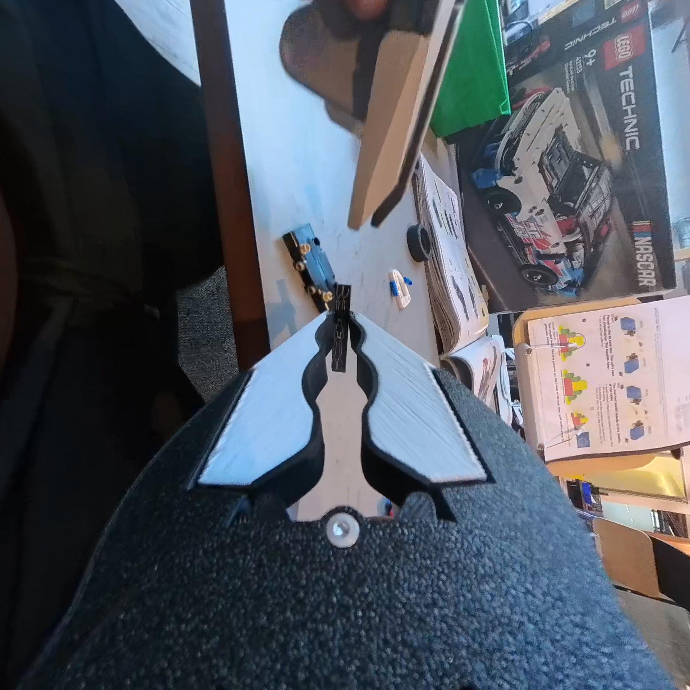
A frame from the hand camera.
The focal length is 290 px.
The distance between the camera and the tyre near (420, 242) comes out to 32.2 cm.
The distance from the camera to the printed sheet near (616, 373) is 55.4 cm.
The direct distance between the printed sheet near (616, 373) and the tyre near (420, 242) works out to 52.0 cm.
